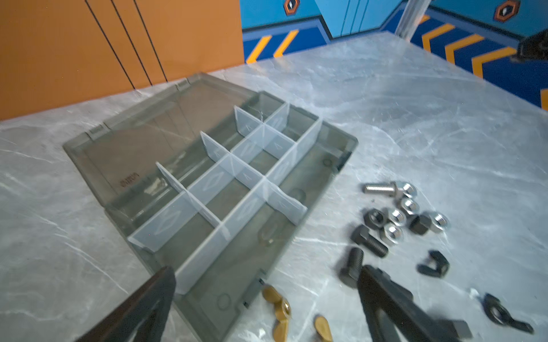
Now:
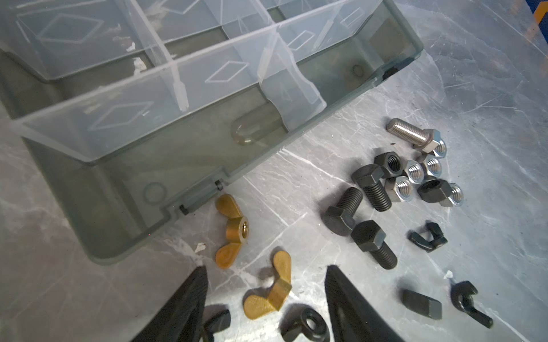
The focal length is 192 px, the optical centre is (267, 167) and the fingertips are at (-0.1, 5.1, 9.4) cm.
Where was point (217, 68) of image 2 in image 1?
[242, 211]
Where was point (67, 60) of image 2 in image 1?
[164, 237]
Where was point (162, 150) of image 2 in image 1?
[221, 270]
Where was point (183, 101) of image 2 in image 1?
[228, 236]
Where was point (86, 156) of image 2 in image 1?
[184, 290]
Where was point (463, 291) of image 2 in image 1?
[492, 305]
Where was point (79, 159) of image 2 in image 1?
[181, 293]
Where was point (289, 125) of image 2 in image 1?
[293, 220]
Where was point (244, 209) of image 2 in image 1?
[283, 292]
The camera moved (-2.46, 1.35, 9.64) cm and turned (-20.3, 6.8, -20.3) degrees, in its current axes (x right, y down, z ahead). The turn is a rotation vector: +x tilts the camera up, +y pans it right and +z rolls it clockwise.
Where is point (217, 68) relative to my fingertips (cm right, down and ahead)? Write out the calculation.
Match in image 1: (242, 211)
Lens distortion: small, but non-square pixels can throw off triangulation
Estimated depth ≈ 12.8 cm
Right of the camera ≈ -3.3 cm
Down from the camera ≈ -6.2 cm
Offset = (right, down, depth) − fingertips = (-3.3, -6.2, 12.8) − (-0.1, 5.1, 9.4) = (-3.2, -11.3, 3.4) cm
Is that point where the fingertips would close? no
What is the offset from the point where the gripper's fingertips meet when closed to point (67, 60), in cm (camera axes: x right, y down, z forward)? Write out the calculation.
Match in image 1: (164, 237)
Lens distortion: small, but non-square pixels can throw off triangulation
Estimated depth ≈ 13.2 cm
Right of the camera ≈ -13.8 cm
Down from the camera ≈ -6.9 cm
Offset = (right, down, depth) − fingertips = (-13.8, -6.9, 13.2) − (-0.1, 5.1, 9.4) = (-13.7, -12.0, 3.8) cm
Is that point where the fingertips would close? no
